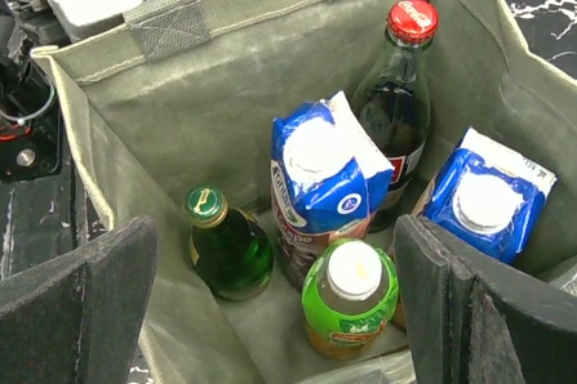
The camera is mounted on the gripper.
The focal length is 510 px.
Q: Sideways distance, fingertips to the green-capped bottle seen at (351, 298)? (Unit: cm)
A: Right: 3.5 cm.
Q: How much more must the gripper move forward for its fingers to be level with the cola bottle seen at (400, 98)? (Unit: cm)
A: About 16.1 cm.
Q: Left or right of the claw is the cola bottle seen at (400, 98)?
A: Right.
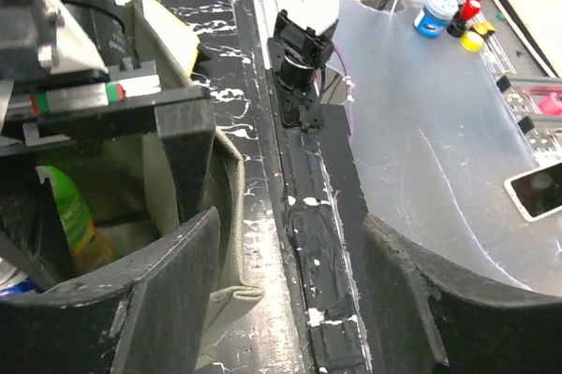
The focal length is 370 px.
Q: Sideways distance, fingertips to the green-labelled bottle seen at (73, 216)? (Unit: cm)
A: Left: 17.5 cm.
Q: How much more must the gripper move forward for its fingers to be level with the green-labelled bottle seen at (73, 216)? (Unit: cm)
A: About 8.1 cm.
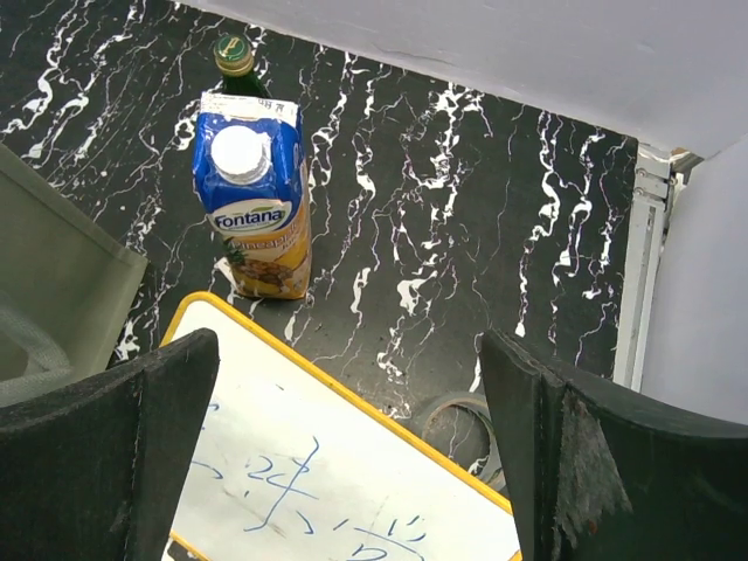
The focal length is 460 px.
Q: Sideways distance, fingertips to the green bottle seen at (234, 59)? (Unit: cm)
A: Left: 9.3 cm.
Q: How much more must the gripper move forward for its fingers to be level with the Fontana carton seen at (257, 199)? (Unit: cm)
A: About 13.8 cm.
